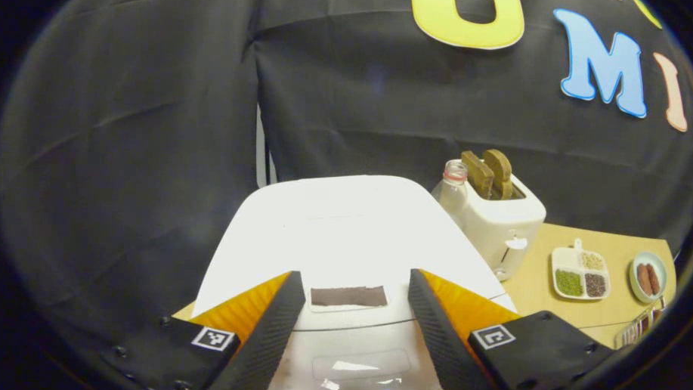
The range from the camera to the rice cooker at pixel (346, 238) is 22.3 cm.
The distance of the rice cooker at pixel (346, 238) from the spot at pixel (206, 191) is about 62.9 cm.
The spot at pixel (249, 180) has a depth from the camera of 80.6 cm.
From the lens, the spot at pixel (206, 191) is about 67.0 cm away.
In the comparison between the spot at pixel (349, 90) and the spot at pixel (527, 280), the closer to the camera is the spot at pixel (527, 280).
